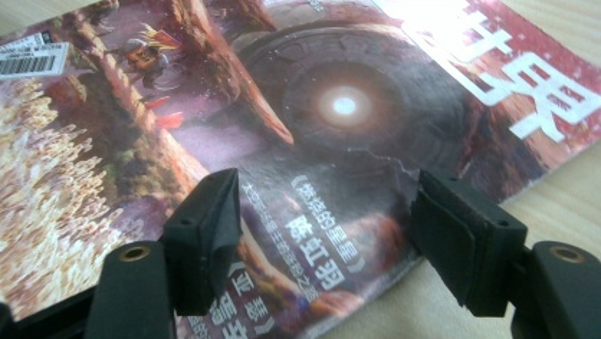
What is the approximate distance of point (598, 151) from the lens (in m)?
0.127

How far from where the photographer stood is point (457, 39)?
14.2 cm

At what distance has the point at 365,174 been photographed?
0.101 meters

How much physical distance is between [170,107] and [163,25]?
50 millimetres

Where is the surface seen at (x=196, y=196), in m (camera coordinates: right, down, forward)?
(-0.026, 0.007, 0.077)

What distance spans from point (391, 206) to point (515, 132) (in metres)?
0.057

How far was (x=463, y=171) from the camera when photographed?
102 millimetres

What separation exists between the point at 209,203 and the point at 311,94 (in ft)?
0.211

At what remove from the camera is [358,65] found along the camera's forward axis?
13.0cm

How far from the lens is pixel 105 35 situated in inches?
5.79

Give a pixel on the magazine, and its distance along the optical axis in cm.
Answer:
[340, 105], 11.7 cm

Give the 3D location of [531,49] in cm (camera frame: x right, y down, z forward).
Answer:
(10.3, -5.4, 13.9)

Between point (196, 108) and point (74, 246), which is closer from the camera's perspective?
point (74, 246)

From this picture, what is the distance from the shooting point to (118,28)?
14.9 centimetres

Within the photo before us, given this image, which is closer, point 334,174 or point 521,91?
point 334,174

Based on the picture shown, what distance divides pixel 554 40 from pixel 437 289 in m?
0.128

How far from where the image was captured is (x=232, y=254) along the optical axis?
0.083m

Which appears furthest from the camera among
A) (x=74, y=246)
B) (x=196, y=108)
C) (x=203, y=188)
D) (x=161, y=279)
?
(x=196, y=108)
